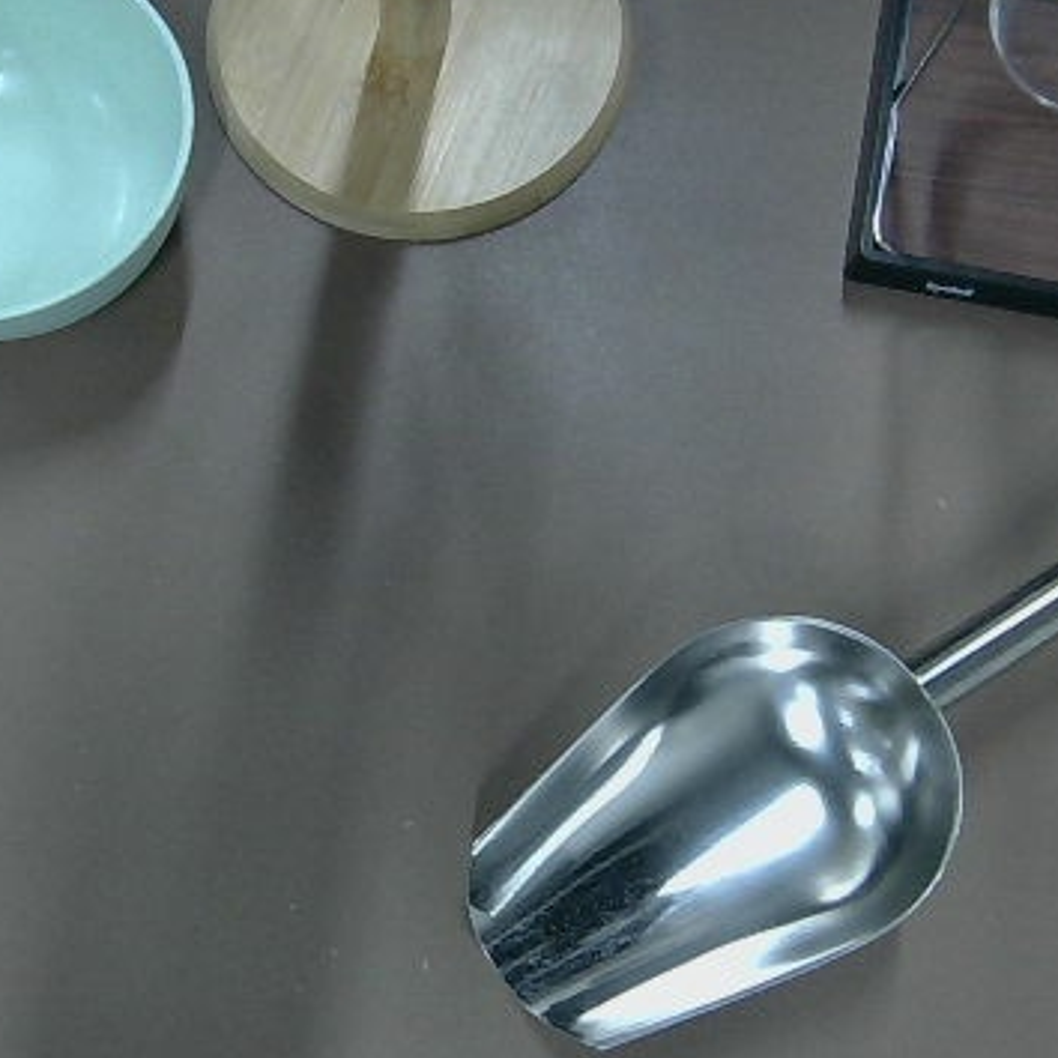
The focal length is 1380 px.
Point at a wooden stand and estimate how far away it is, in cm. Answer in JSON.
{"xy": [416, 31], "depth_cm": 46.7}
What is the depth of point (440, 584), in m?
0.450
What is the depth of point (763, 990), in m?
0.419
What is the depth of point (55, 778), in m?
0.436
